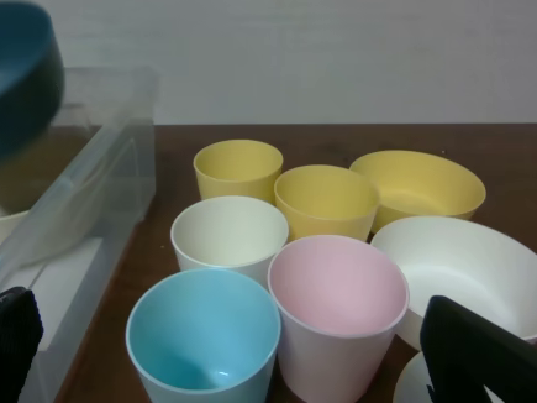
fingertip plane to the white bowl near (463,262): 0.195m
the white bowl near (463,262) horizontal offset from tool tip: right: 0.192m
the pink cup near (340,292) ahead of fingertips along the tool axis: 0.135m
range to the light blue cup near (205,318): 0.244m
the pink cup near (340,292) left or right of hand: right
the light blue cup near (205,318) left/right from fingers: left: 0.012m
